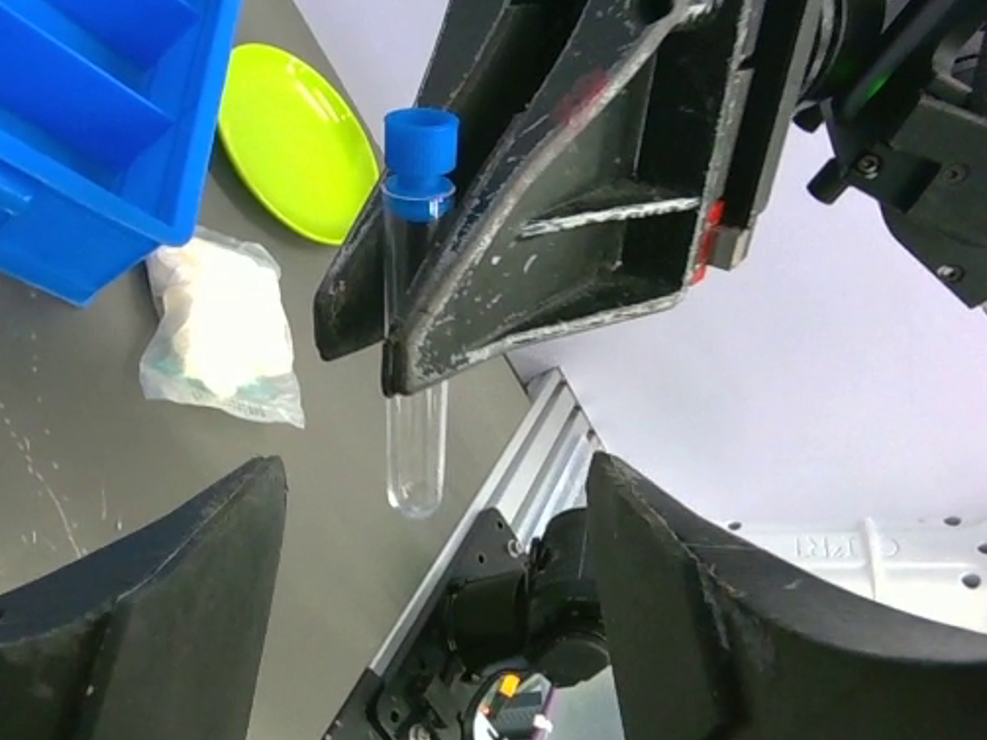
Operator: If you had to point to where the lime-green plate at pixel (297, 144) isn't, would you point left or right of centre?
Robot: right
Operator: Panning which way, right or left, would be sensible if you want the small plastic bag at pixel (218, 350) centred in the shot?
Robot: left
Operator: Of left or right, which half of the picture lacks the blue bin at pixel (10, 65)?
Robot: right
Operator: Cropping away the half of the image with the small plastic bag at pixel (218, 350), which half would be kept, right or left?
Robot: right
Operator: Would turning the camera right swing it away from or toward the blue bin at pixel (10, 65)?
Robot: away from
